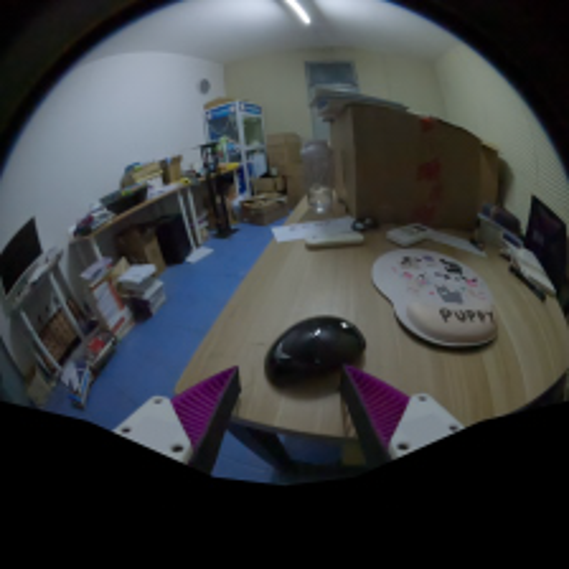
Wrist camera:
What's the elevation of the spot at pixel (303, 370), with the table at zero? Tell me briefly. Measured up from the table, the spot at pixel (303, 370) is at 0.016 m.
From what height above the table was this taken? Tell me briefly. The lens's height over the table is 0.195 m.
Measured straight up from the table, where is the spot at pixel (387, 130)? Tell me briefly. The spot at pixel (387, 130) is 0.248 m above the table.
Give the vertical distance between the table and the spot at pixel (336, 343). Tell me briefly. Measured up from the table, the spot at pixel (336, 343) is at 0.027 m.
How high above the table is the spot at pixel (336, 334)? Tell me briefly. Relative to the table, the height of the spot at pixel (336, 334) is 0.029 m.
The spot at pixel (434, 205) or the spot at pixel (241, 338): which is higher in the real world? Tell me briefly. The one that's higher is the spot at pixel (434, 205).
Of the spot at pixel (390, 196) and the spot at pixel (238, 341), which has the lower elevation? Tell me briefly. The one that's lower is the spot at pixel (238, 341).
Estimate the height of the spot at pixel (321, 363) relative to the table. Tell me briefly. The spot at pixel (321, 363) is 0.020 m above the table.
